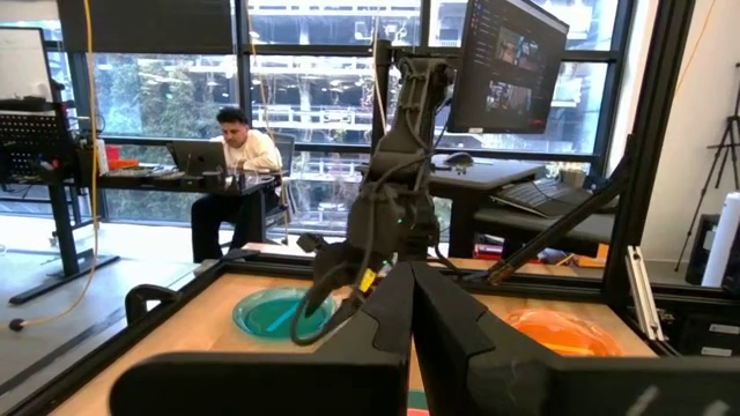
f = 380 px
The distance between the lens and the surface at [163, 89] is 3.22 meters.
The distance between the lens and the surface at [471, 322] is 0.07 meters.
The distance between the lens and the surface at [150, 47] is 3.05 meters.
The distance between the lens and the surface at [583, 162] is 3.28 meters.
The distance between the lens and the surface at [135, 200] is 3.40 meters.
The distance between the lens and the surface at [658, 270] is 3.12 meters.
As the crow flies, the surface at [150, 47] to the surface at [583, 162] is 3.80 meters.
